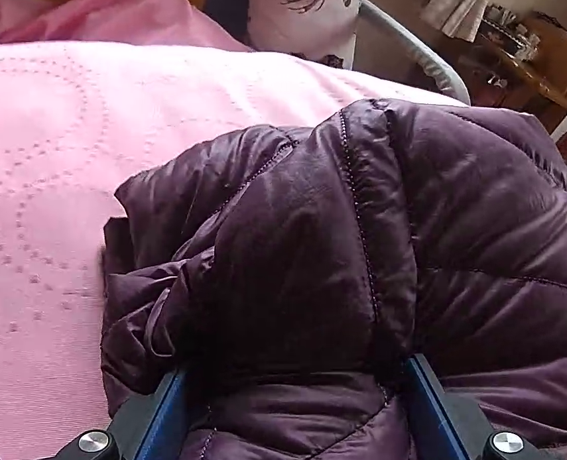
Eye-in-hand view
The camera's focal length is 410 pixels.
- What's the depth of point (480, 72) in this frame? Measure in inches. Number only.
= 68.4
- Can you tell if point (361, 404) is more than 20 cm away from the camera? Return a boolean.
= false
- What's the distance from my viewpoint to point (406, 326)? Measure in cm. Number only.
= 10.6
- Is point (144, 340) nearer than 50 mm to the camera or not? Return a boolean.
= false
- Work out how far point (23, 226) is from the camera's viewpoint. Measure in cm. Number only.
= 14.7
